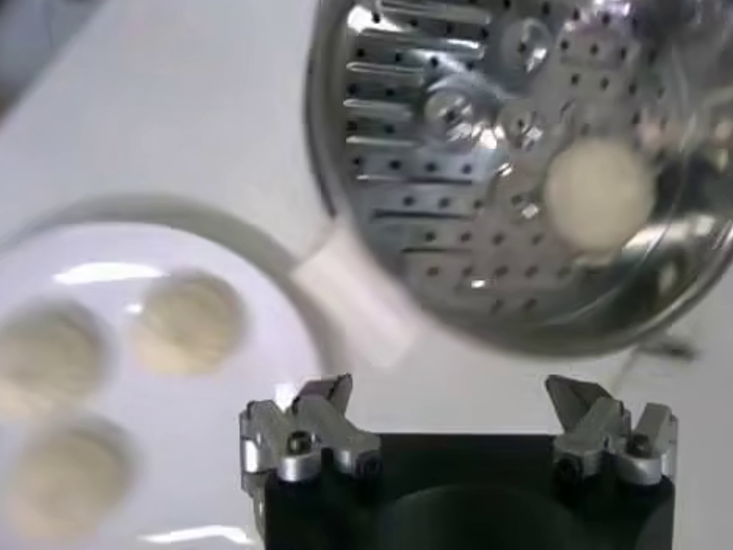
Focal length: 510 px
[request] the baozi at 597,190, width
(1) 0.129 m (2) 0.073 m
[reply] (2)
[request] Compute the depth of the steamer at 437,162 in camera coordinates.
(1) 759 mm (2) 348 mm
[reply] (2)
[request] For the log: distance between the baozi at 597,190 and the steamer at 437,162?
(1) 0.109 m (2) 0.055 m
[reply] (1)
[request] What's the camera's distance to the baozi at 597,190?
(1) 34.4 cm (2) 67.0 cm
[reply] (1)
